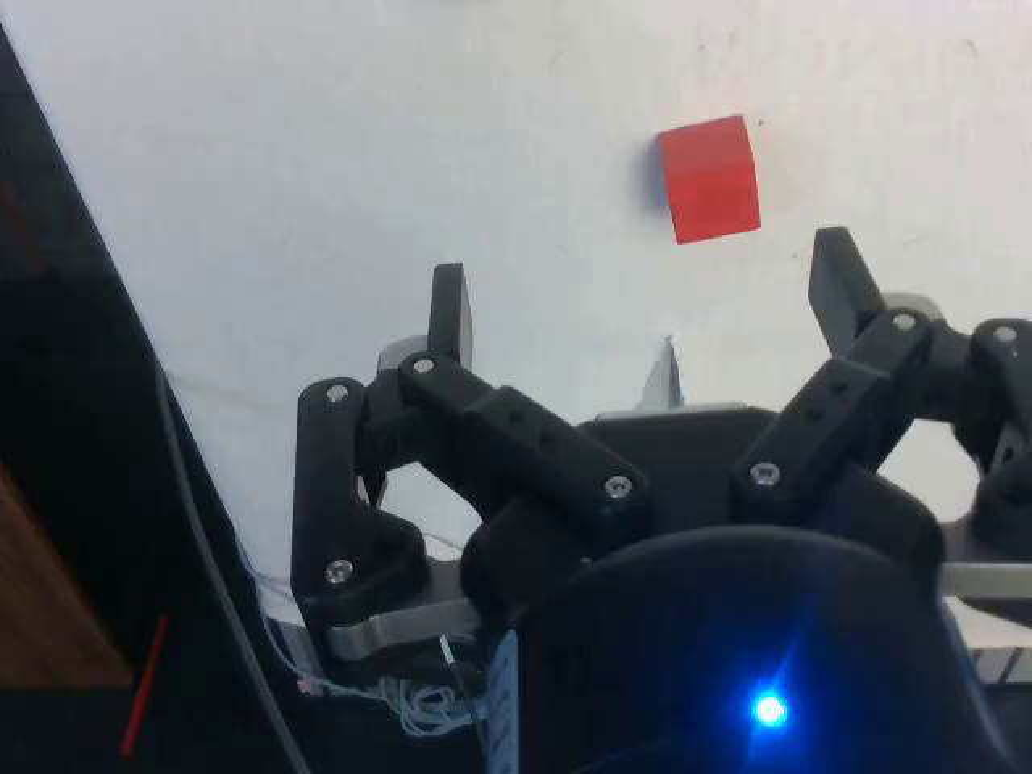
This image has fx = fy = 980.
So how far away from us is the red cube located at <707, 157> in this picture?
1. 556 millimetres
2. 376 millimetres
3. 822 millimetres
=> 1
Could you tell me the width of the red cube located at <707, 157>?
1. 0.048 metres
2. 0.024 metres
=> 1
